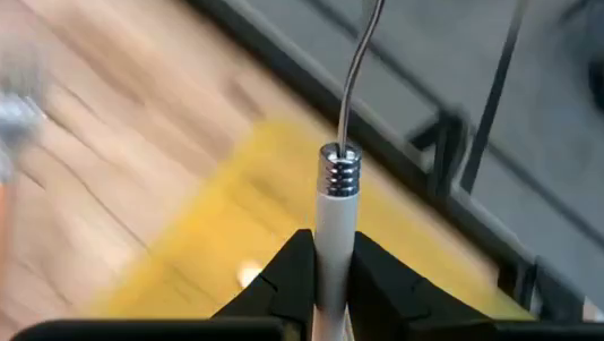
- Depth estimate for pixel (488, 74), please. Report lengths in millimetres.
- 2121 millimetres.
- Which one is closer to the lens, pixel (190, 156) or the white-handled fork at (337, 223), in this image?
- The white-handled fork at (337, 223).
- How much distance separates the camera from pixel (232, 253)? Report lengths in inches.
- 9.3 inches.
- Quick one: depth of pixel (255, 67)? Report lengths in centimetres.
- 31.1 centimetres.
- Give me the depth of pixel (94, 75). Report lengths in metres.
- 0.248 metres.
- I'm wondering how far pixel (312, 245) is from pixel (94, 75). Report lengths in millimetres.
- 228 millimetres.
